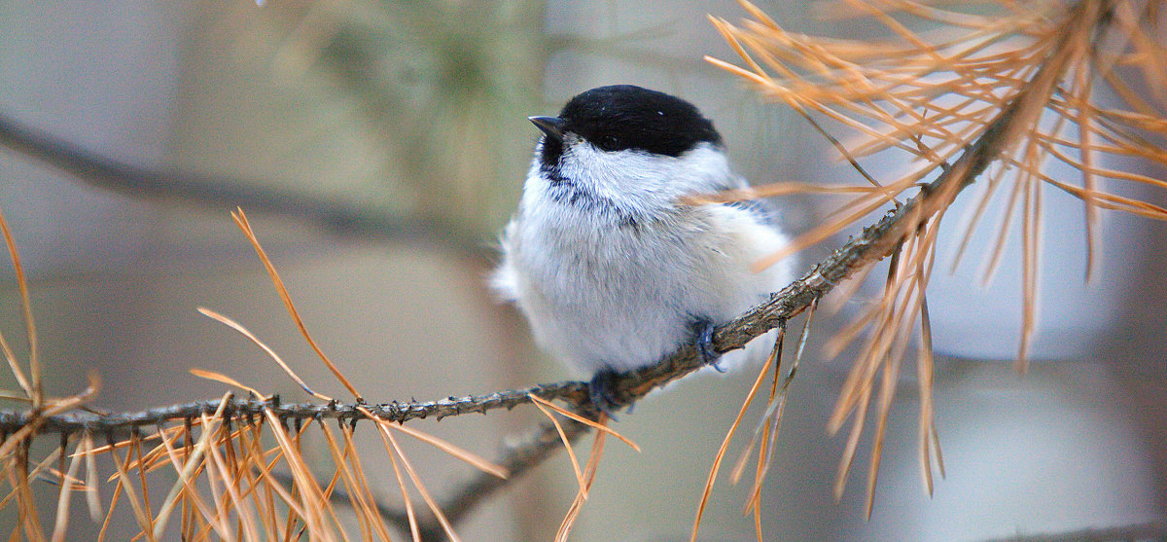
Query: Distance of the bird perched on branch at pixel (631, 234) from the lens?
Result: approx. 14.7 cm
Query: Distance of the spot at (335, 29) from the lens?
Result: approx. 20.1 cm
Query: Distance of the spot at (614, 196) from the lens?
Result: approx. 15.1 cm
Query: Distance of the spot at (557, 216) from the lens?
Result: approx. 15.3 cm
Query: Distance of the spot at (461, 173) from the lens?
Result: approx. 21.3 cm
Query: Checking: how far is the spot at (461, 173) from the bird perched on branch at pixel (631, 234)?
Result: approx. 8.0 cm
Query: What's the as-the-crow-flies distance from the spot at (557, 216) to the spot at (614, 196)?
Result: approx. 1.2 cm
